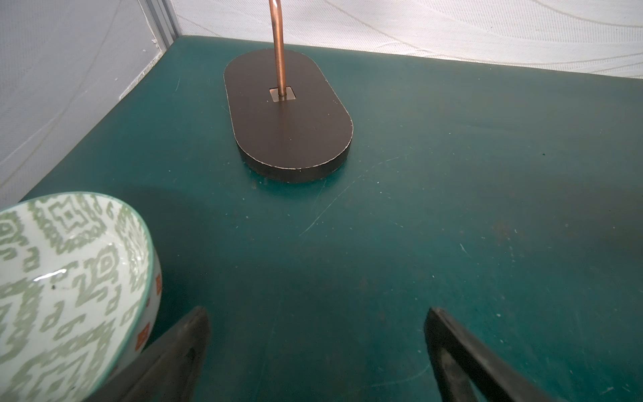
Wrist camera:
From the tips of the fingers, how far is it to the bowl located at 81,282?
About 15.9 cm.
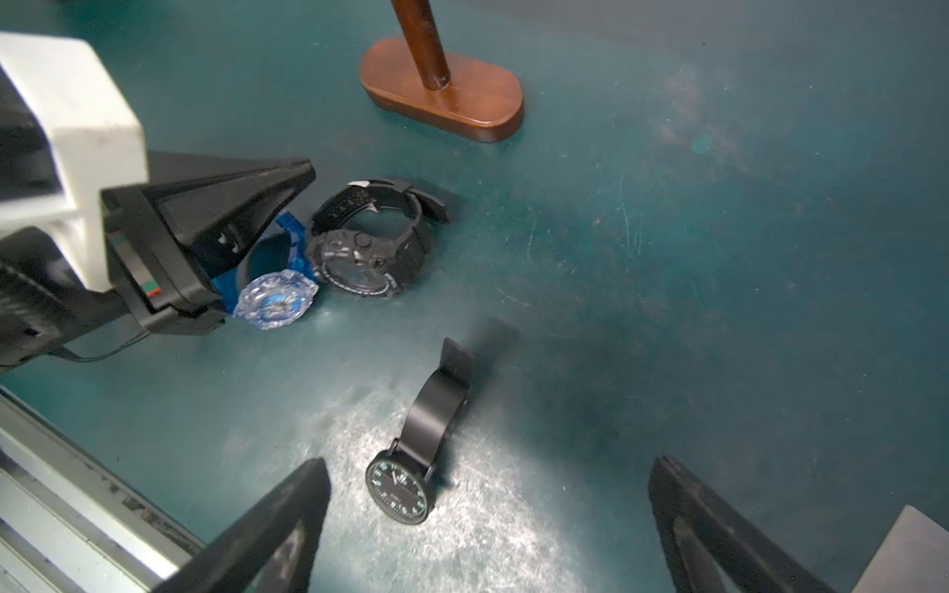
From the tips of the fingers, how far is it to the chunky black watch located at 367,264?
About 12.3 cm.
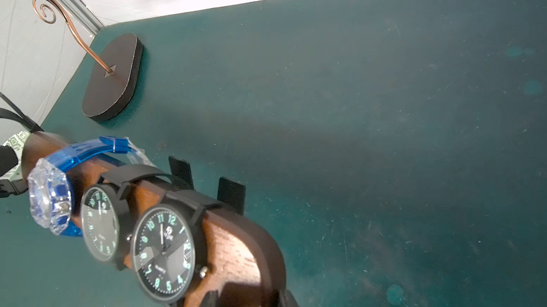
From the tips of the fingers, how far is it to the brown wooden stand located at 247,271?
About 1.3 cm.
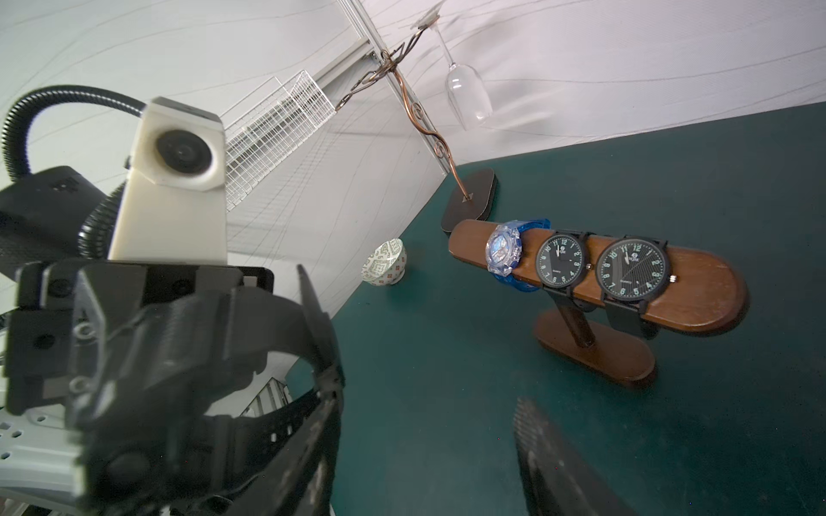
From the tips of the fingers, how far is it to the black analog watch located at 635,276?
About 16.0 cm.
